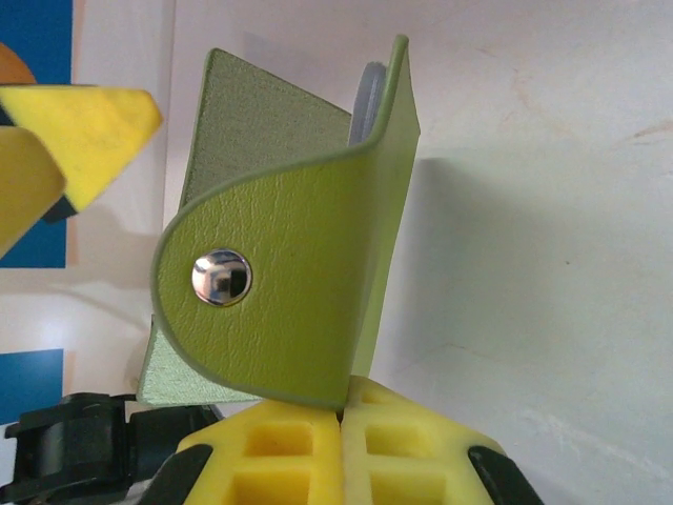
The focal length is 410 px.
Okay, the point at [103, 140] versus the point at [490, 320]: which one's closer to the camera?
the point at [490, 320]
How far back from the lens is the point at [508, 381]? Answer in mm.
around 134mm
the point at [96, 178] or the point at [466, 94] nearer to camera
the point at [466, 94]
